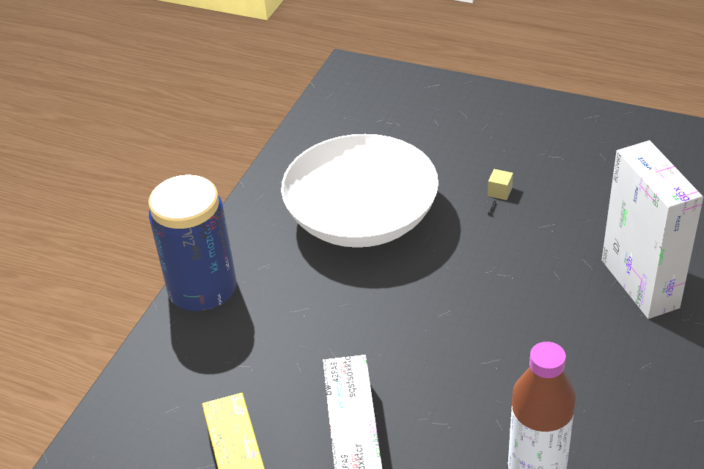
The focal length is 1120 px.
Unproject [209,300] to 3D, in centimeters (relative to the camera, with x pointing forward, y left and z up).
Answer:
(125.3, 15.9, -7.3)

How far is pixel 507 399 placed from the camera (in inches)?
45.47

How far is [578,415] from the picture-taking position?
3.724 feet

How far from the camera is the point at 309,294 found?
1.278m

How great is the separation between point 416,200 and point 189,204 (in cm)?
30.3

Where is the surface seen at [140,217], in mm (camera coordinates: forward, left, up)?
(2813, 529, 43)

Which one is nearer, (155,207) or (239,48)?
(155,207)

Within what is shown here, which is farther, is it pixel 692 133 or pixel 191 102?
pixel 191 102

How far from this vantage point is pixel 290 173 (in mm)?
1356

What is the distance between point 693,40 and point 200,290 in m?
2.379

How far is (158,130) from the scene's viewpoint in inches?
120.68

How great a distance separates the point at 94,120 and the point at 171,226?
203.0cm

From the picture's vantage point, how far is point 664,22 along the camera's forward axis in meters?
3.306

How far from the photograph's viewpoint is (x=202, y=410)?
116.8cm

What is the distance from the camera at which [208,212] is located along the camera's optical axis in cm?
118.2

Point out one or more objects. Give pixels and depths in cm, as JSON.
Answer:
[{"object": "bowl", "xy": [359, 189], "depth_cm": 139.7}, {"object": "box", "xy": [650, 228], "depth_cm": 115.7}]

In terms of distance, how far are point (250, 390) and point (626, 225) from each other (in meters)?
0.438

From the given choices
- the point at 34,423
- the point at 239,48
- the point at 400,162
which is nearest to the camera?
the point at 400,162
